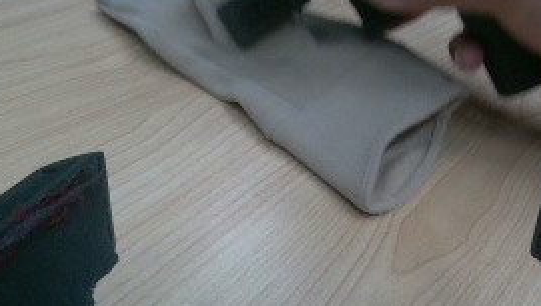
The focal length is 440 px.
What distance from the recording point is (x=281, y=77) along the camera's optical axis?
216 millimetres

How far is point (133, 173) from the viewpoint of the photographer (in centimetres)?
18.1

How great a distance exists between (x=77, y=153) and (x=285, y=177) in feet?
0.29

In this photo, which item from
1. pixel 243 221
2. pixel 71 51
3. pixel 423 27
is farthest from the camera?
pixel 423 27

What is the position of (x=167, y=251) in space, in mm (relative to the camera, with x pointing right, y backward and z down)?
(-36, -152, 34)

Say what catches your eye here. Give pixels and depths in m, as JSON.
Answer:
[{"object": "held glove", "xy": [329, 105], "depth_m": 0.198}]

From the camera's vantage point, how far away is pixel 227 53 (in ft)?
0.77

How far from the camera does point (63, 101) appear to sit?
21.6 cm

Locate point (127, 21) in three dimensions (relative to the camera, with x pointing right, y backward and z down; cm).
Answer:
(-8.4, -25.9, -7.8)

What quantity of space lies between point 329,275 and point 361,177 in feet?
0.14

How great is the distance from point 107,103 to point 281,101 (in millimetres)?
86

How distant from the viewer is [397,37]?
283mm

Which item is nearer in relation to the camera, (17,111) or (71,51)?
(17,111)

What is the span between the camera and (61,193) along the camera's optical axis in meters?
0.07

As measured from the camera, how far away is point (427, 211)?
17.1 cm

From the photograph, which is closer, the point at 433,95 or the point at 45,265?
the point at 45,265

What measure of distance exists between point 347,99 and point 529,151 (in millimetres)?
91

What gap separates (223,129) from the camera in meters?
0.20
